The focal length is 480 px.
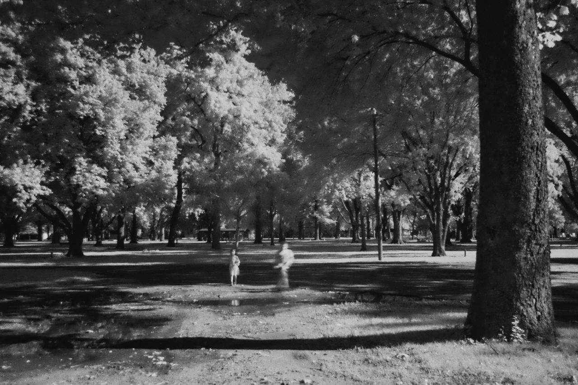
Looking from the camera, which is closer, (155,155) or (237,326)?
(237,326)

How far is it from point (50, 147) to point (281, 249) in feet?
53.4

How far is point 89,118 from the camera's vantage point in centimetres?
2723

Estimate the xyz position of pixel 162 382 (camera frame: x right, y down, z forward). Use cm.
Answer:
(-145, 218, 543)

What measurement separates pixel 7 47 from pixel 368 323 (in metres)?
18.4

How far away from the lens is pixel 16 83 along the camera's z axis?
2194 centimetres

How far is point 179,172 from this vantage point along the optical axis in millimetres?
40281

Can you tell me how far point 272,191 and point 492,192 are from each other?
3981cm

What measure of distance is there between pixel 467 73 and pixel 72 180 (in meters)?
20.8

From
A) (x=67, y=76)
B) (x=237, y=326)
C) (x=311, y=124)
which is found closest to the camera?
(x=237, y=326)

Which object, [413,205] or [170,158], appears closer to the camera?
[170,158]

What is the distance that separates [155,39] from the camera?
9.25 meters

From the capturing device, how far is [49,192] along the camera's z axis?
24.7 metres

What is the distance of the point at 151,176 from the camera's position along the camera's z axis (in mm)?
31156

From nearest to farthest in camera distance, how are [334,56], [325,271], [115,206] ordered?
1. [334,56]
2. [325,271]
3. [115,206]

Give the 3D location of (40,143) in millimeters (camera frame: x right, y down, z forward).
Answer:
(-12648, -2481, 24188)

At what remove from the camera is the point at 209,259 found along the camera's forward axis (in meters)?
29.6

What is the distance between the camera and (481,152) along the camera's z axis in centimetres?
683

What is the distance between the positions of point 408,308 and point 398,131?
12.6 m

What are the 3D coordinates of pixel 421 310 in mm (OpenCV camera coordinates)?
(2761, 2473, 9938)

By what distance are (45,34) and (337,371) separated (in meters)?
8.25

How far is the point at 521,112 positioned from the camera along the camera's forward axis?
20.8ft
